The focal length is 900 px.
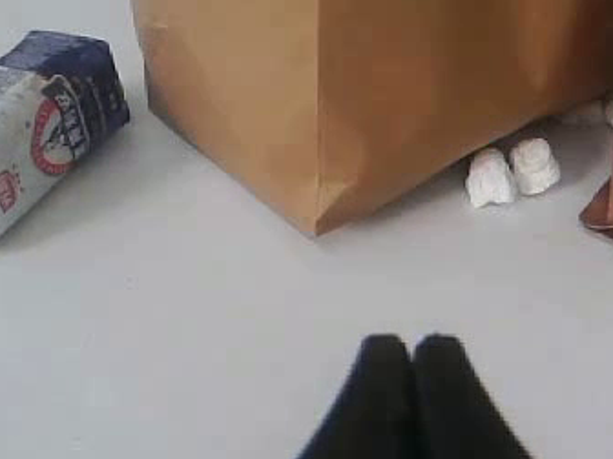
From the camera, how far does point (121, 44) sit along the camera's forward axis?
0.516 metres

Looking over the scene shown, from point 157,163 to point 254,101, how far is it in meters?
0.102

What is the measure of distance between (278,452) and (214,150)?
147mm

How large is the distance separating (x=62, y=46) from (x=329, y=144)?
0.487 ft

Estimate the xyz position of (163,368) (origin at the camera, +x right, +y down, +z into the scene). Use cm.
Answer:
(-5.0, 4.9, 33.0)

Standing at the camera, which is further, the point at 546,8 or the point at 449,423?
the point at 546,8

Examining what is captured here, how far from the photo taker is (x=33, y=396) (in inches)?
12.85

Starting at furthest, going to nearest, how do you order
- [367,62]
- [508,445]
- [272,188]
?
[272,188]
[367,62]
[508,445]

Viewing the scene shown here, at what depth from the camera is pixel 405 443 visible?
0.296ft

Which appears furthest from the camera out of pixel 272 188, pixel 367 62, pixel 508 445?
pixel 272 188

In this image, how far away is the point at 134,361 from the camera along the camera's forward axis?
1.097 feet

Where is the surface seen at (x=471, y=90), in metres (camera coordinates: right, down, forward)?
(0.065, -0.055, 0.347)

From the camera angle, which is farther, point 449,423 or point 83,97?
point 83,97

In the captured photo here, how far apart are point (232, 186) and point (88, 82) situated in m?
0.077

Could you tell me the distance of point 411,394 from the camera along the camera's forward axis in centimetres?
9.9

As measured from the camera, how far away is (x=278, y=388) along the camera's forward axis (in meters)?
0.320

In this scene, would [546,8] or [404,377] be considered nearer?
[404,377]

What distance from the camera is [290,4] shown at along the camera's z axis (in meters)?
0.290

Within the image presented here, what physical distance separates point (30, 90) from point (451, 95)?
174mm

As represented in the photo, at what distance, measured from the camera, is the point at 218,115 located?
372 mm

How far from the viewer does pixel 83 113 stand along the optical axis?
0.405 meters

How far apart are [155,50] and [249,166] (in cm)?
7.1

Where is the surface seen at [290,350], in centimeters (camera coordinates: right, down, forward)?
(-0.5, 4.4, 33.2)
